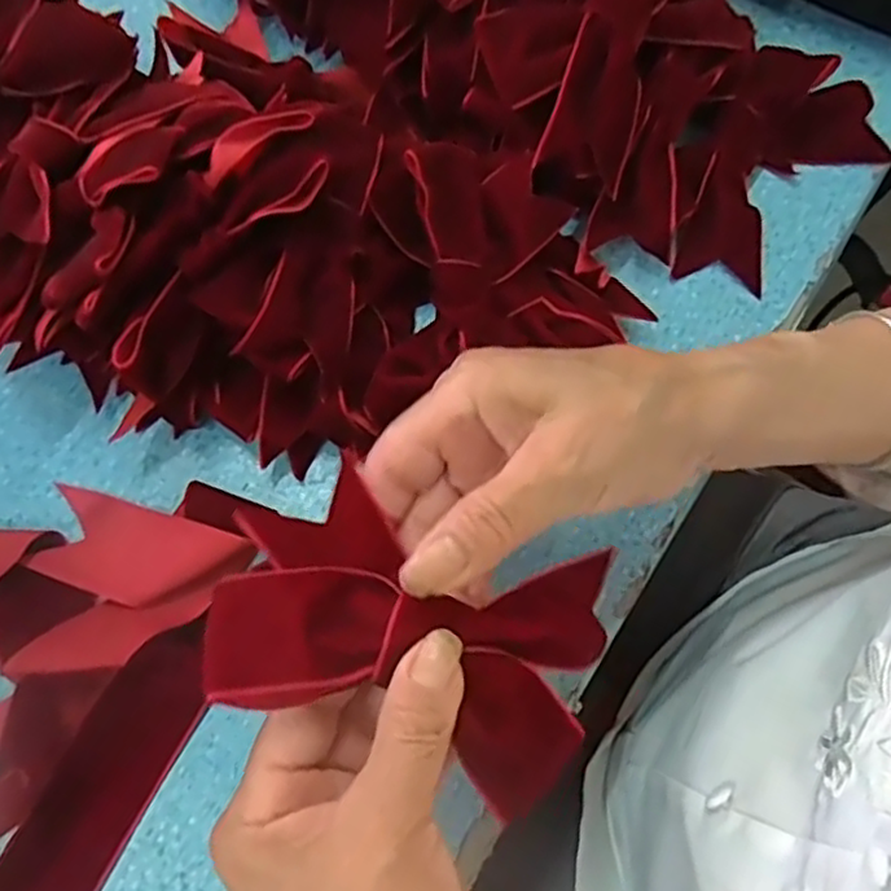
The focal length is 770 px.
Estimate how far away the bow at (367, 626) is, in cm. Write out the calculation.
Edge pixels: (211, 600), (584, 732)
Physical size ≈ 12.4 cm
Size in pixels = √((584 − 211)² + (732 − 600)²) = 396 px
Distance from the camera = focal length × physical size ÷ size in pixels = 770 × 12.4 ÷ 396 = 24.1 cm
